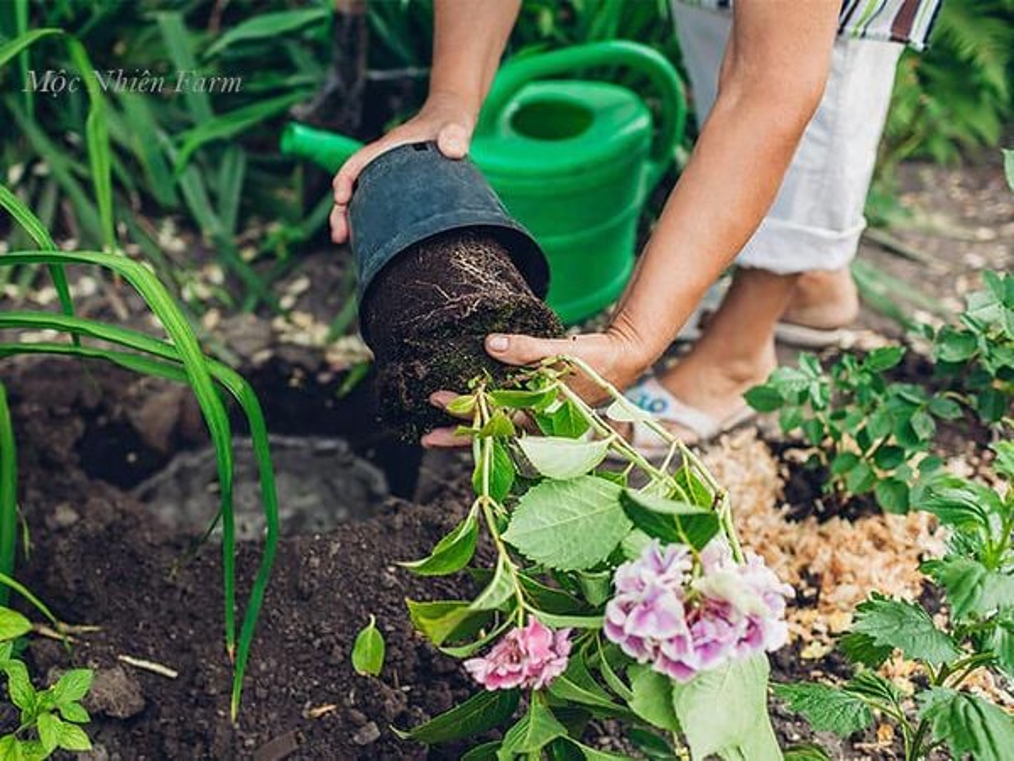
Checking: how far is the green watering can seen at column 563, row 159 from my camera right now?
roughly 208.7 cm
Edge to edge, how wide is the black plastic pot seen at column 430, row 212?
roughly 16.5 cm
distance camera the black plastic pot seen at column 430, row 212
roughly 161.8 cm
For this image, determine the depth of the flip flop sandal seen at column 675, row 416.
roughly 210.9 cm
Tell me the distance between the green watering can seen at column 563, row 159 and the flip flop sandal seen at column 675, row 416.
roughly 30.7 cm
